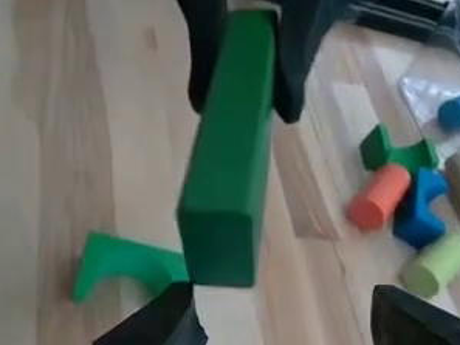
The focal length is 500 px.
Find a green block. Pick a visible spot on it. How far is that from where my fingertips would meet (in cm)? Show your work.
Where the fingertips would meet: pixel (291, 304), depth ~ 10.9 cm
Green block: pixel (222, 200), depth ~ 8.8 cm
Ahead = object depth - fingertip depth = 8.8 - 10.9 = -2.1 cm
Right of the fingertips ~ -1.4 cm
Down from the fingertips ~ -2.2 cm
Distance = sqrt(ahead**2 + right**2 + down**2) = sqrt((-2.1)**2 + (-1.4)**2 + (-2.2)**2) = 3.3 cm
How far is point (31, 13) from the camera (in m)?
0.39
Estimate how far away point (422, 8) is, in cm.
63.8
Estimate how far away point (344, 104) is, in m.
0.49
